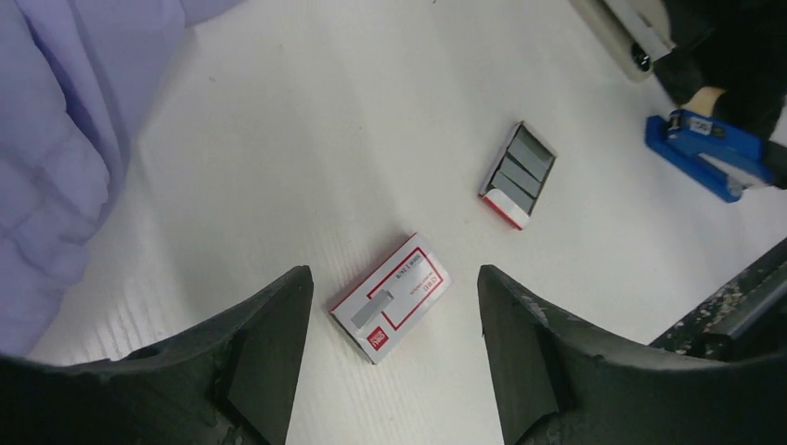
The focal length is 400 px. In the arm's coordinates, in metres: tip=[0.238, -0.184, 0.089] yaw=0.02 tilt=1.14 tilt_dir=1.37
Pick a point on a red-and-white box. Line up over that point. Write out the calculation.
Red-and-white box: pixel (378, 312)
Going straight down, the gripper lands at: (332, 285)
Gap right in the picture ≈ 0.023 m
Gap up in the picture ≈ -0.014 m
Picture right, in the arm's axes = (cos(yaw), sin(yaw)) = (cos(0.02), sin(0.02)) = (1.000, 0.020)
Picture up, in the arm's axes = (-sin(yaw), cos(yaw)) = (-0.020, 1.000)
Move = gap right × picture right + gap up × picture up = 0.023 × (1.000, 0.020) + (-0.014) × (-0.020, 1.000) = (0.023, -0.014) m
Goal = tip + move = (0.238, -0.184) + (0.023, -0.014) = (0.261, -0.198) m
Distance to move = √(0.023² + (-0.014)²) = 0.027 m
Lined up already (within 0.02 m)? 0.027 ≥ 0.02, so no
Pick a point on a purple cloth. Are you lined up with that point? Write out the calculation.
Purple cloth: pixel (85, 48)
Going straight down, the gripper lands at: (332, 285)
Gap right in the picture ≈ -0.111 m
Gap up in the picture ≈ 0.082 m
Picture right, in the arm's axes = (cos(yaw), sin(yaw)) = (cos(0.02), sin(0.02)) = (1.000, 0.020)
Picture up, in the arm's axes = (-sin(yaw), cos(yaw)) = (-0.020, 1.000)
Move = gap right × picture right + gap up × picture up = -0.111 × (1.000, 0.020) + 0.082 × (-0.020, 1.000) = (-0.113, 0.080) m
Goal = tip + move = (0.238, -0.184) + (-0.113, 0.080) = (0.125, -0.104) m
Distance to move = √((-0.113)² + 0.080²) = 0.138 m
Lined up (within 0.02 m)? 0.138 ≥ 0.02, so no
